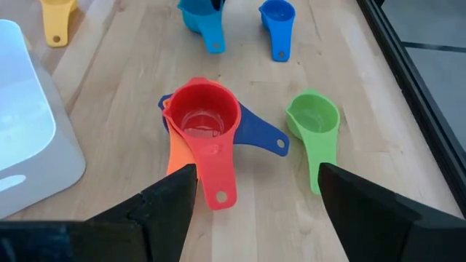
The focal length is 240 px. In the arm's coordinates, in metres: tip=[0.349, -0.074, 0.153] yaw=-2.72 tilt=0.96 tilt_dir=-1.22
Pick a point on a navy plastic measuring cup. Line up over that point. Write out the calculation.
Navy plastic measuring cup: pixel (258, 134)
Spot straight below the gripper: (229, 239)
Offset right in the image ≈ 0.027 m
Offset up in the image ≈ 0.100 m
Image right, in the arm's axes = (cos(yaw), sin(yaw)) = (cos(-2.72), sin(-2.72)) = (-0.912, -0.409)
Image up, in the arm's axes = (-sin(yaw), cos(yaw)) = (0.409, -0.912)
Move = offset right * image right + offset up * image up = 0.027 * (-0.912, -0.409) + 0.100 * (0.409, -0.912) = (0.016, -0.102) m
Goal = tip + move = (0.349, -0.074) + (0.016, -0.102) = (0.365, -0.176) m
Length of the move = sqrt(0.016^2 + (-0.102)^2) = 0.103 m
Lined up to begin with (within 0.02 m)? 0.103 >= 0.02, so no
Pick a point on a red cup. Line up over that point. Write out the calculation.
Red cup: pixel (202, 111)
Spot straight below the gripper: (229, 239)
Offset right in the image ≈ -0.036 m
Offset up in the image ≈ 0.133 m
Image right, in the arm's axes = (cos(yaw), sin(yaw)) = (cos(-2.72), sin(-2.72)) = (-0.912, -0.409)
Image up, in the arm's axes = (-sin(yaw), cos(yaw)) = (0.409, -0.912)
Move = offset right * image right + offset up * image up = -0.036 * (-0.912, -0.409) + 0.133 * (0.409, -0.912) = (0.087, -0.107) m
Goal = tip + move = (0.349, -0.074) + (0.087, -0.107) = (0.436, -0.181) m
Length of the move = sqrt(0.087^2 + (-0.107)^2) = 0.138 m
Lined up to begin with (within 0.02 m)? 0.138 >= 0.02, so no
